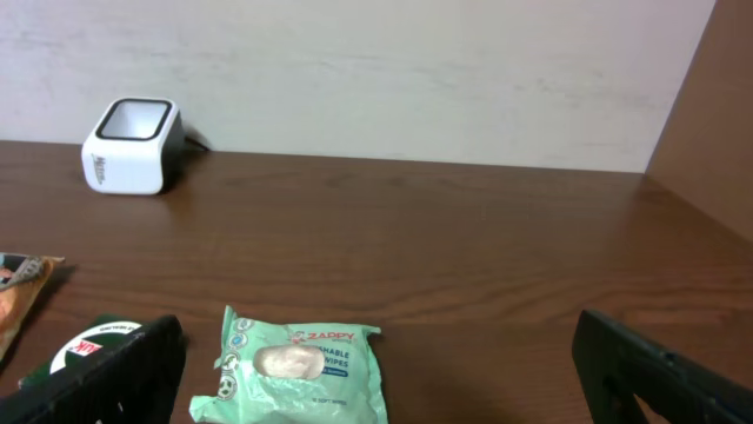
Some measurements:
If someone who confuses left with right were asked to point at the object on the right here, which would they point at, the pale green wipes pack at (331,393) or the orange-printed packet at (25,270)? Answer in JSON.
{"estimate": "the orange-printed packet"}
Packing a shelf left to right in the order shown in the photo, does the pale green wipes pack at (331,393) go in before or after the orange-printed packet at (25,270)? Answer in JSON.
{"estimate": "after"}
